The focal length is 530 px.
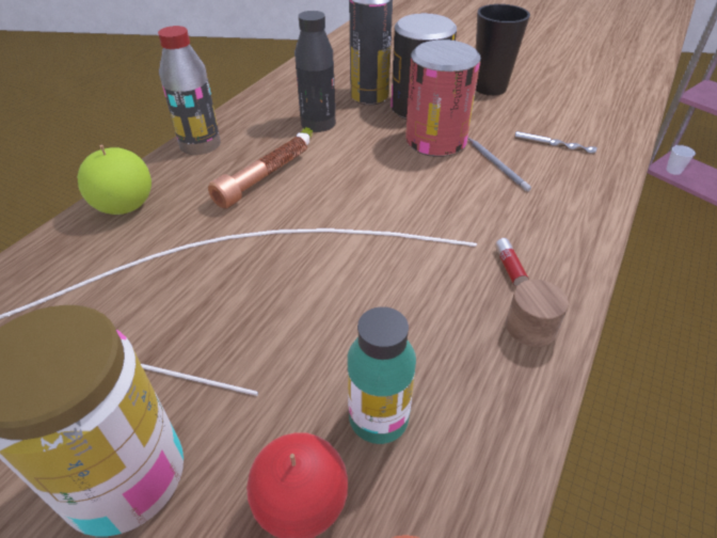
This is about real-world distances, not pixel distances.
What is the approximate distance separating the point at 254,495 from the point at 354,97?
1.798 feet

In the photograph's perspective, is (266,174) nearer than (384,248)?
No

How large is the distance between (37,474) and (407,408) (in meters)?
0.211

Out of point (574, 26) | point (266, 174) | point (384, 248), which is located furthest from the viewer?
point (574, 26)

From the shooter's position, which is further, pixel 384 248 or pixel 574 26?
pixel 574 26

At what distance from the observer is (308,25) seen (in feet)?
1.903

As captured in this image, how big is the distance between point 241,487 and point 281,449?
0.206 ft

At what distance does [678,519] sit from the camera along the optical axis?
1100 millimetres

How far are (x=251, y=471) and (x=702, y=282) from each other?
5.485 feet

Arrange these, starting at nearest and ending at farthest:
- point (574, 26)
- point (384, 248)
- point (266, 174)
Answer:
point (384, 248) < point (266, 174) < point (574, 26)

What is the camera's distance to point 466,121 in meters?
0.601

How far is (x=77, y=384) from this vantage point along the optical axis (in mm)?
247

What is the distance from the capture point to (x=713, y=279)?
1.589 metres

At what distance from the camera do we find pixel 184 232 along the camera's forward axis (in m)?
0.529

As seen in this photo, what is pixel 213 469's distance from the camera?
14.01 inches

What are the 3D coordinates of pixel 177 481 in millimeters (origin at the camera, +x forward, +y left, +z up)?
(342, 117, -138)

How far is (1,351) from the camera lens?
0.855ft

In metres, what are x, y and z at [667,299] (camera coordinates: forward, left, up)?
(1.532, -0.891, -0.088)

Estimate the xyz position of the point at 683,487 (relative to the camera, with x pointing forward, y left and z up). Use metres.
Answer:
(1.147, -0.702, -0.471)

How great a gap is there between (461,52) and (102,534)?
534 mm

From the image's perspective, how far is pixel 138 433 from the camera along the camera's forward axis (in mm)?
285

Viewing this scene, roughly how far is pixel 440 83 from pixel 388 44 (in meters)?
0.147
